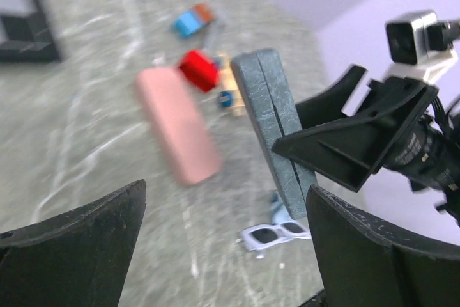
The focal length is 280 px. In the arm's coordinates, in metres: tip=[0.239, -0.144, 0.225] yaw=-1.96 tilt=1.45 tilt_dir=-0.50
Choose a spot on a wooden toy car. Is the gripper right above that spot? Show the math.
Wooden toy car: pixel (230, 99)
Where the gripper would land: (91, 244)
Error right in the picture ~ 0.142 m
Error up in the picture ~ 0.250 m
Picture right, in the arm's axes = (cos(yaw), sin(yaw)) = (cos(-1.96), sin(-1.96)) = (-0.379, -0.925)
Picture up, in the arm's axes = (-sin(yaw), cos(yaw)) = (0.925, -0.379)
Move = error right * picture right + error up * picture up = 0.142 * (-0.379, -0.925) + 0.250 * (0.925, -0.379) = (0.177, -0.226) m
Goal = tip + move = (0.239, -0.144) + (0.177, -0.226) = (0.416, -0.370) m
Length of the move = sqrt(0.177**2 + (-0.226)**2) = 0.287 m
Lined up (within 0.02 m)? 0.287 >= 0.02, so no
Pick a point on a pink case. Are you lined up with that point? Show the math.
Pink case: pixel (170, 108)
Where the gripper would land: (91, 244)
Error right in the picture ~ 0.040 m
Error up in the picture ~ 0.174 m
Picture right, in the arm's axes = (cos(yaw), sin(yaw)) = (cos(-1.96), sin(-1.96)) = (-0.379, -0.925)
Picture up, in the arm's axes = (-sin(yaw), cos(yaw)) = (0.925, -0.379)
Move = error right * picture right + error up * picture up = 0.040 * (-0.379, -0.925) + 0.174 * (0.925, -0.379) = (0.146, -0.103) m
Goal = tip + move = (0.239, -0.144) + (0.146, -0.103) = (0.385, -0.247) m
Length of the move = sqrt(0.146**2 + (-0.103)**2) = 0.179 m
Lined up (within 0.02 m)? 0.179 >= 0.02, so no
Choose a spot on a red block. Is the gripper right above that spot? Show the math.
Red block: pixel (196, 66)
Where the gripper would land: (91, 244)
Error right in the picture ~ 0.066 m
Error up in the picture ~ 0.266 m
Picture right, in the arm's axes = (cos(yaw), sin(yaw)) = (cos(-1.96), sin(-1.96)) = (-0.379, -0.925)
Picture up, in the arm's axes = (-sin(yaw), cos(yaw)) = (0.925, -0.379)
Move = error right * picture right + error up * picture up = 0.066 * (-0.379, -0.925) + 0.266 * (0.925, -0.379) = (0.221, -0.162) m
Goal = tip + move = (0.239, -0.144) + (0.221, -0.162) = (0.460, -0.306) m
Length of the move = sqrt(0.221**2 + (-0.162)**2) = 0.274 m
Lined up (within 0.02 m)? 0.274 >= 0.02, so no
